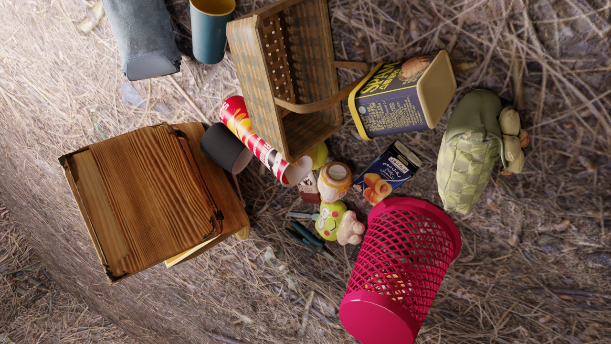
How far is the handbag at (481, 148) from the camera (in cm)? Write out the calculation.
Opposite edges: (469, 92), (469, 212)
Physical size across the line of sight ≈ 17.3 cm
Apparent size = 212 - 92 = 120 px
Focal length ≈ 440 px
Depth = focal length × physical size / apparent size = 440 × 17.3 / 120 = 63.4 cm
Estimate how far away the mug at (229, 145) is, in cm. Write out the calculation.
Opposite edges: (206, 130), (244, 168)
Physical size across the line of sight ≈ 12.0 cm
Apparent size = √((244 - 206)² + (168 - 130)²) = 54 px
Depth = focal length × physical size / apparent size = 440 × 12.0 / 54 = 97.8 cm
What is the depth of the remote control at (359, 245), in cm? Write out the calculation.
Opposite edges: (366, 228), (353, 261)
Physical size across the line of sight ≈ 7.6 cm
Apparent size = √((366 - 353)² + (261 - 228)²) = 35 px
Depth = focal length × physical size / apparent size = 440 × 7.6 / 35 = 95.5 cm
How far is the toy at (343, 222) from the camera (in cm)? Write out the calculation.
Opposite edges: (315, 225), (364, 226)
Physical size across the line of sight ≈ 10.3 cm
Apparent size = √((364 - 315)² + (226 - 225)²) = 49 px
Depth = focal length × physical size / apparent size = 440 × 10.3 / 49 = 92.5 cm
